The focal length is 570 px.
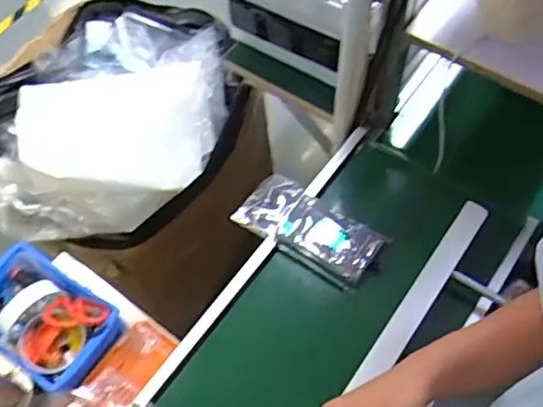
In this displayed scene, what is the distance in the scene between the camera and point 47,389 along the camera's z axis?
740 mm

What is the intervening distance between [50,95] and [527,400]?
40.72 inches

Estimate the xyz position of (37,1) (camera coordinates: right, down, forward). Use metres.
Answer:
(-0.841, -0.727, 2.055)

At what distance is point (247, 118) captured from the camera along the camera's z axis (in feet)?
3.861

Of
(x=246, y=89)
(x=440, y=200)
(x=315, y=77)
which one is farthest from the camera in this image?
(x=246, y=89)

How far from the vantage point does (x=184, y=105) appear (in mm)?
1205

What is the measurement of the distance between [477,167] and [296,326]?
394mm

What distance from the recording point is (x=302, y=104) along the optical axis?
101.6cm

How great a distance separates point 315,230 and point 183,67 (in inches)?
21.73

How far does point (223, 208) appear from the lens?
1239 millimetres

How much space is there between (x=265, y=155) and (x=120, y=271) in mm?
404

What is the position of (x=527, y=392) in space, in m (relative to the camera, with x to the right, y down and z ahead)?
(0.193, 0.143, 0.423)

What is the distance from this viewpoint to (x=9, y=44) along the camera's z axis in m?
1.962

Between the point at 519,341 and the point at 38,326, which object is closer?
the point at 519,341

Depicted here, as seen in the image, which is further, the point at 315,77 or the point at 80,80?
the point at 80,80

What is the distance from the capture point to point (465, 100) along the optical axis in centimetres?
85.0

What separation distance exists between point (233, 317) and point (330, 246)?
161 millimetres

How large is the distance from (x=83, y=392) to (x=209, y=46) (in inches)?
30.65

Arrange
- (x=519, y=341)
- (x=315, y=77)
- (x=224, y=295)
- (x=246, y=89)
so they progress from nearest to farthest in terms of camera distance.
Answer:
(x=519, y=341)
(x=224, y=295)
(x=315, y=77)
(x=246, y=89)

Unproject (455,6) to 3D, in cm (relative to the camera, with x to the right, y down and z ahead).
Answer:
(33.4, -35.7, 102.2)

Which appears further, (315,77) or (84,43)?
(84,43)

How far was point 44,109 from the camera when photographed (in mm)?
1160

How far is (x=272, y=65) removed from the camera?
3.492ft
